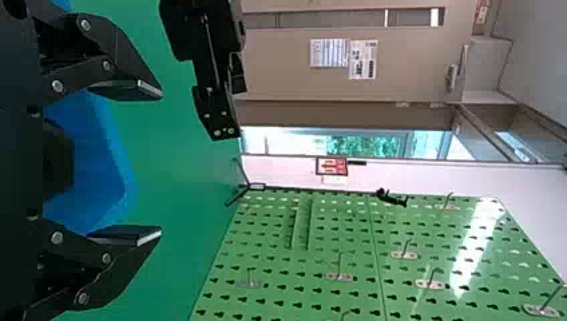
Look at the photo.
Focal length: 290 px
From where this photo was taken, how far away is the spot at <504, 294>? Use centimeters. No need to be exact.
76 centimeters
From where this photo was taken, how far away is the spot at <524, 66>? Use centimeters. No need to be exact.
227 centimeters
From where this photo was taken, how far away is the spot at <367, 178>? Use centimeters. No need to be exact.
143 centimeters
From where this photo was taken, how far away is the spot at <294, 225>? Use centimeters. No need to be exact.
100 centimeters
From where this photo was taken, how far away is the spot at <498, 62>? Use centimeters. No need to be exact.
250 centimeters
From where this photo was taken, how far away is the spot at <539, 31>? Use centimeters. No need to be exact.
214 centimeters
